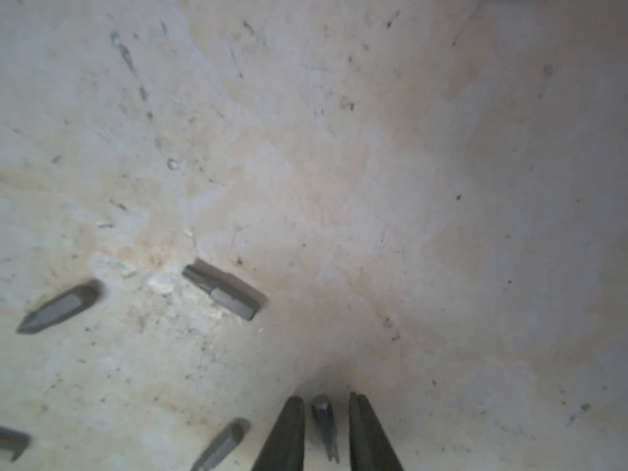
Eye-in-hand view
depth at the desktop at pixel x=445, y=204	8.2 centimeters
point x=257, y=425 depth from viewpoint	9.2 centimeters
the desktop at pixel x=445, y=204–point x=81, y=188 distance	10.9 centimeters
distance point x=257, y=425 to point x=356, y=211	7.8 centimeters
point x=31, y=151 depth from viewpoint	8.0 centimeters
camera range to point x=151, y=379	9.0 centimeters
